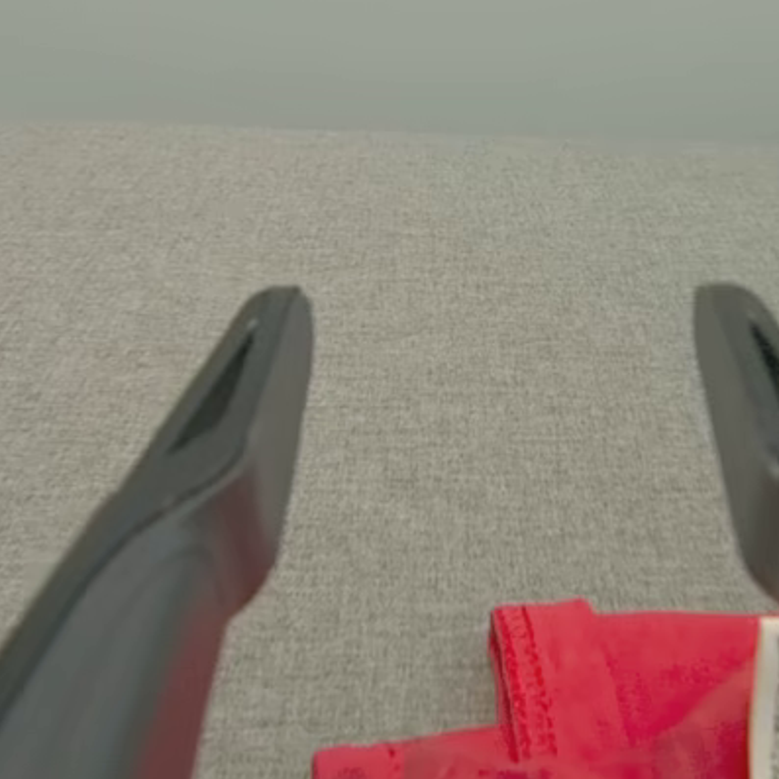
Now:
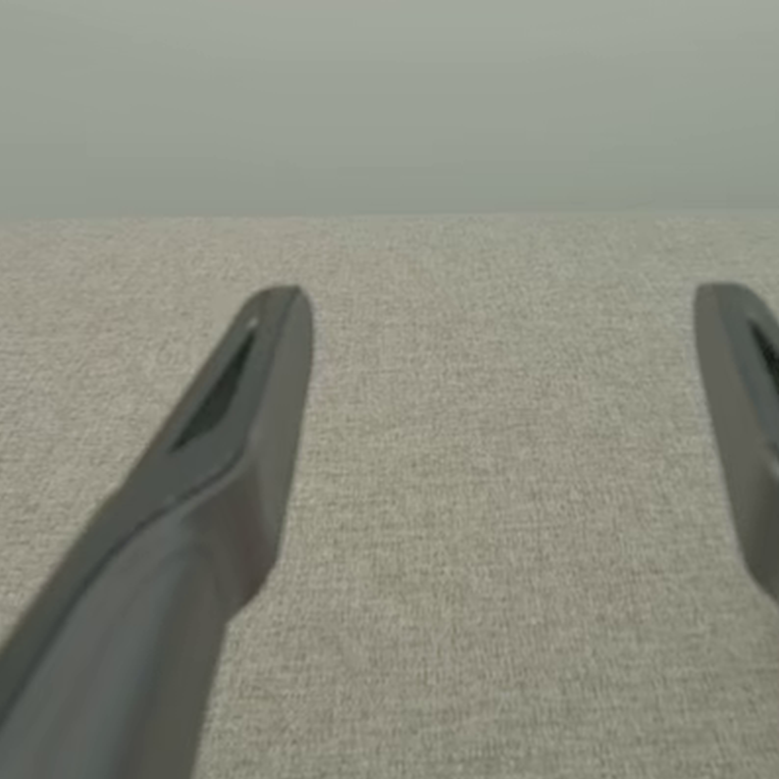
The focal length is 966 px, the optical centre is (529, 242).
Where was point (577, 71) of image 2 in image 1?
[606, 2]
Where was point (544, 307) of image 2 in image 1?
[568, 225]
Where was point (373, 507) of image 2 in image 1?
[386, 412]
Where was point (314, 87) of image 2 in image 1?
[335, 6]
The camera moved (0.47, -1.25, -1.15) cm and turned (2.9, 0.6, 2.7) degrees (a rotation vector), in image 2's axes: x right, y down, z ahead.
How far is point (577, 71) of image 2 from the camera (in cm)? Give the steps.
In image 1: (606, 2)
Lens distortion: small
Corrected for the turn = (606, 2) rotated by (-2.9, -0.6, -2.7) degrees = (585, 50)
Disparity in y = 50 - 71 = -21 px
Pixels from centre = 50 - 242 = -192 px
Depth = (focal length * move down - pixels from centre * move ahead) / disparity = (966 * (-1.25) - (-192) * (-1.15)) / (-21) = (-1207.5 - 220.8) / (-21) = -1428.3 / (-21) = 68.0 cm
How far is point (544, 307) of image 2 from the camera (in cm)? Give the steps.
In image 1: (568, 225)
Lens distortion: small
Corrected for the turn = (568, 225) rotated by (-2.9, -0.6, -2.7) degrees = (558, 272)
Disparity in y = 272 - 307 = -35 px
Pixels from centre = 272 - 242 = 30 px
Depth = (focal length * move down - pixels from centre * move ahead) / disparity = (966 * (-1.25) - 30 * (-1.15)) / (-35) = (-1207.5 - (-34.5)) / (-35) = -1173 / (-35) = 33.5 cm
